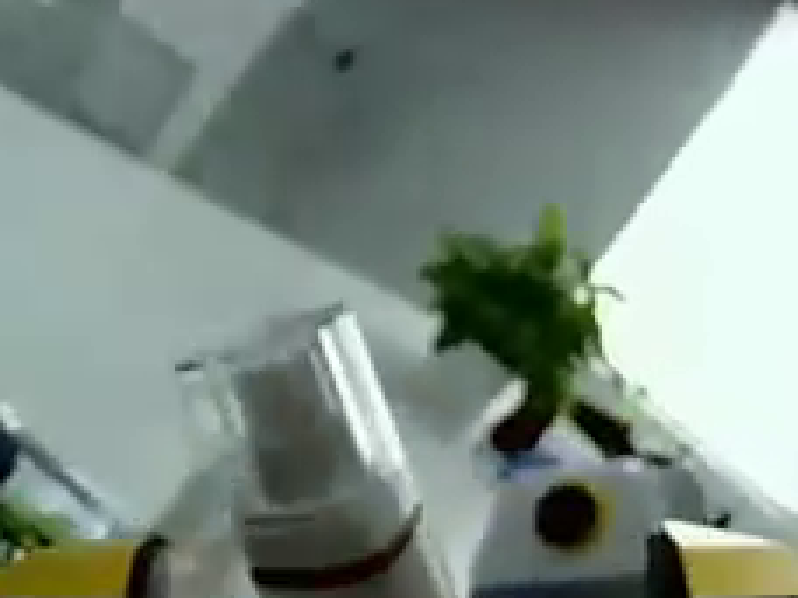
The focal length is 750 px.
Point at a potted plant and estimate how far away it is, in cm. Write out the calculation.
Pixel: (519, 305)
Edges: (472, 236), (573, 408)
Size in the image = √((573 - 472)² + (408 - 236)²) = 199 px
Actual size ≈ 34.1 cm
Distance = focal length · actual size / size in the image = 750 · 34.1 / 199 = 128.5 cm
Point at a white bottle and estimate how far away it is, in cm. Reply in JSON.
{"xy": [358, 596], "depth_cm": 10.8}
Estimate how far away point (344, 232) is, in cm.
327.9
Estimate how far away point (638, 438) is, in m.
1.696
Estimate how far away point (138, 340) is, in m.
0.704
